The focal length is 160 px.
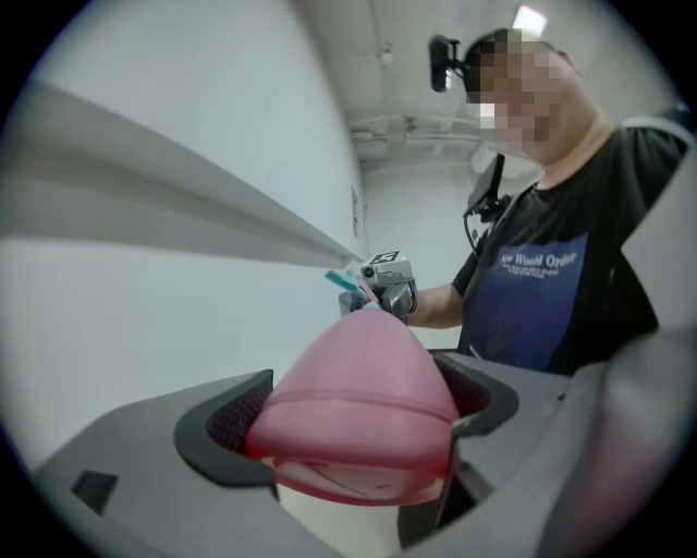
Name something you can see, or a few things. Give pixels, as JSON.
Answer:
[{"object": "pink dome", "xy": [365, 383]}]

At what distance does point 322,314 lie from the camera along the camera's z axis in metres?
1.211

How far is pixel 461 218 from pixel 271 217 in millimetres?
2691

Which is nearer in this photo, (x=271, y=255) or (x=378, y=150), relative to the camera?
(x=271, y=255)

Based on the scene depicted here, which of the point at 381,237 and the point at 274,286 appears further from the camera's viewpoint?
the point at 381,237

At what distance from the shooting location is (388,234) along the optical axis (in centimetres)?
240.7

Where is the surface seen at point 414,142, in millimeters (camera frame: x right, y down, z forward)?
(899, -1924, 1851)

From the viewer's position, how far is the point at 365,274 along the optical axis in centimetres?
28.0

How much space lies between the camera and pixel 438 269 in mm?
2275

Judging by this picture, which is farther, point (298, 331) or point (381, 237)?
point (381, 237)

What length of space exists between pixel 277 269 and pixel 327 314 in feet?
2.346

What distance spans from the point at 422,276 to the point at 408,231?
0.699 meters

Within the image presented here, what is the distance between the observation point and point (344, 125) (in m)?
1.326

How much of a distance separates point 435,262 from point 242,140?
2518 mm

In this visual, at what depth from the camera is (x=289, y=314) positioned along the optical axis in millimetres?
758

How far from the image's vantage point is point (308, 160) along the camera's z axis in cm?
60.2

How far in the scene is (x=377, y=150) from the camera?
2049 millimetres

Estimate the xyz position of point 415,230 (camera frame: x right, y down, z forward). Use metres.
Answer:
(0.974, -0.716, 2.333)
